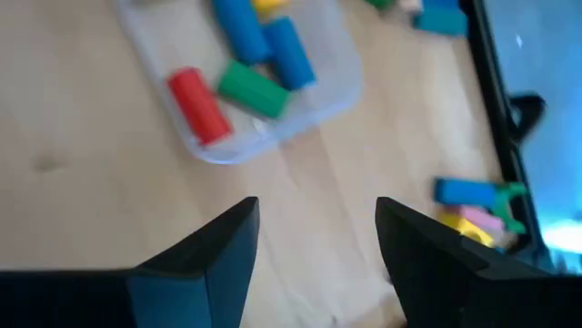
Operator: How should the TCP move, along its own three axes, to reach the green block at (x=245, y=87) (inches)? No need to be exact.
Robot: Left 2 in / up 1 in / forward 6 in
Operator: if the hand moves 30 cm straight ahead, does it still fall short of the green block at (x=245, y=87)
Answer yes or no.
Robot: No
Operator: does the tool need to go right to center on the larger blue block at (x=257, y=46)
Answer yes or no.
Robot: No
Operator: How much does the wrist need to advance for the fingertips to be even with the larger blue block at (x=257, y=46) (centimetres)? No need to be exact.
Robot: 18 cm
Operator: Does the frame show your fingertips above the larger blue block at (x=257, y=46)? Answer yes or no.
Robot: No
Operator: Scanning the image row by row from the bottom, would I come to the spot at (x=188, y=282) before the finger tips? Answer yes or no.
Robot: Yes
